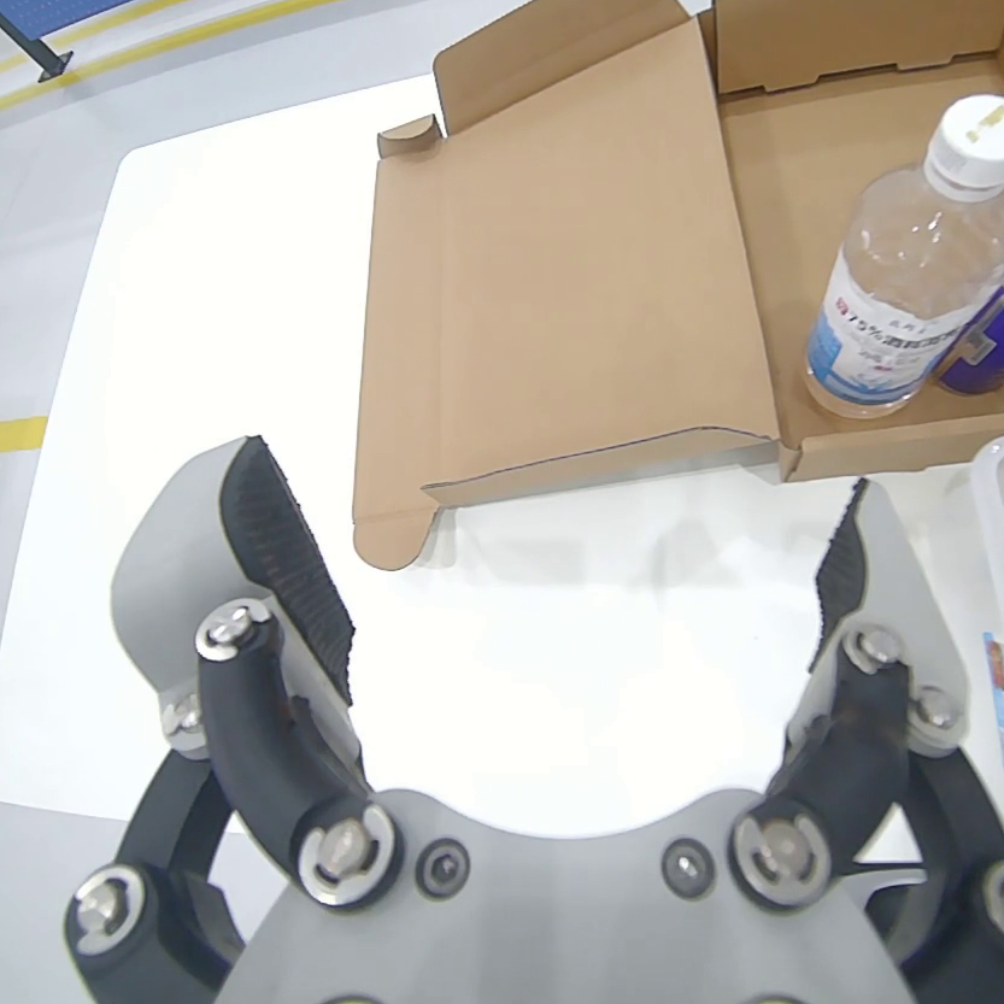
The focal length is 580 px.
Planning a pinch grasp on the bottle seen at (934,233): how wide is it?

I'd say 6.4 centimetres.

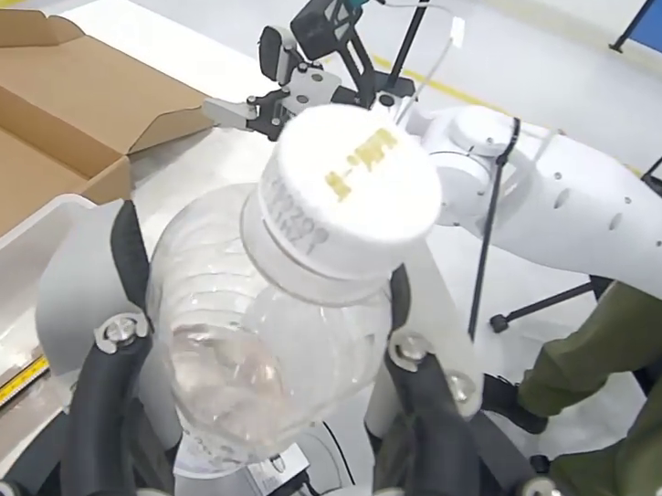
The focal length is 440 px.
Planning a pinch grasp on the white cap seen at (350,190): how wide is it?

I'd say 3.1 centimetres.

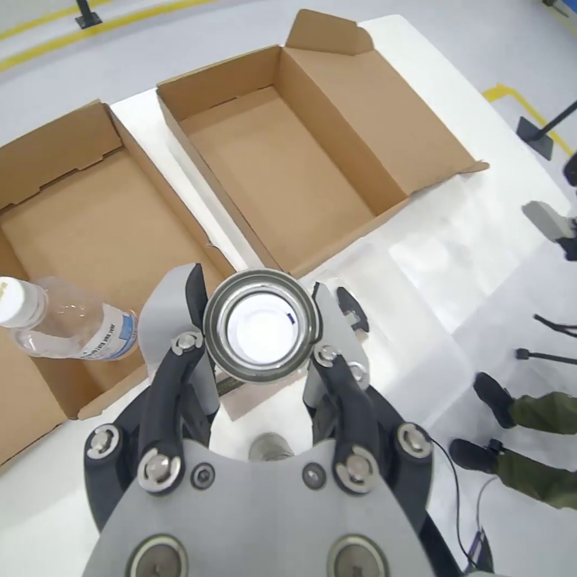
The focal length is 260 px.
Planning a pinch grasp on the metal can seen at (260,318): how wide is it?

I'd say 4.7 centimetres.

